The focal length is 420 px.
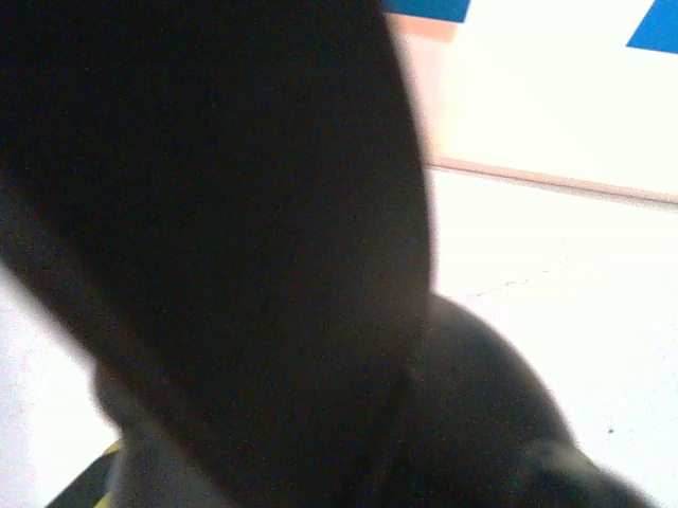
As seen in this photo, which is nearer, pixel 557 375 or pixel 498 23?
pixel 557 375

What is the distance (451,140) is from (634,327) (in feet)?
0.733

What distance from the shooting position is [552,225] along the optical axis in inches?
14.96

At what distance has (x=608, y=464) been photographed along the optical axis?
0.854 feet

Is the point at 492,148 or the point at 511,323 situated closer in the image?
the point at 511,323

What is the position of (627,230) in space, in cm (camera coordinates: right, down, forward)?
(27.0, -2.2, 38.4)

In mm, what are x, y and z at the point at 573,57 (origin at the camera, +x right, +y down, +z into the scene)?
(189, -157, 329)

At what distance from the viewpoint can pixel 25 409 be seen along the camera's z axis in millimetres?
255

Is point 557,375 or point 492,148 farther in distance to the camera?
point 492,148

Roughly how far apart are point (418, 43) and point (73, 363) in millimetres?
350

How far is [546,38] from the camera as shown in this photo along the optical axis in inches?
12.65

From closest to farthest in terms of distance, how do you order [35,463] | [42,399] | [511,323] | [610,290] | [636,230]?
[35,463]
[42,399]
[511,323]
[610,290]
[636,230]

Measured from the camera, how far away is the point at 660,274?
35.5 centimetres

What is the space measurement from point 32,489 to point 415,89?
0.393 metres

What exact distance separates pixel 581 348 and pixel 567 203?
15.5cm

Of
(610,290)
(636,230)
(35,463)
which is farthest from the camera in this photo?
(636,230)

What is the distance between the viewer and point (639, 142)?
378 mm

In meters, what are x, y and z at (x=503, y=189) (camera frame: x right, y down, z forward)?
(0.162, -0.062, 0.403)

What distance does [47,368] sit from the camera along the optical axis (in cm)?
27.0

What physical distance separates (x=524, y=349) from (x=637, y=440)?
86 mm

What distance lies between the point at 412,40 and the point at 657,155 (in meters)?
0.256

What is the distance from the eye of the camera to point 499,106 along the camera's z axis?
0.370m

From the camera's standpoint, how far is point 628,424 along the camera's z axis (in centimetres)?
27.6
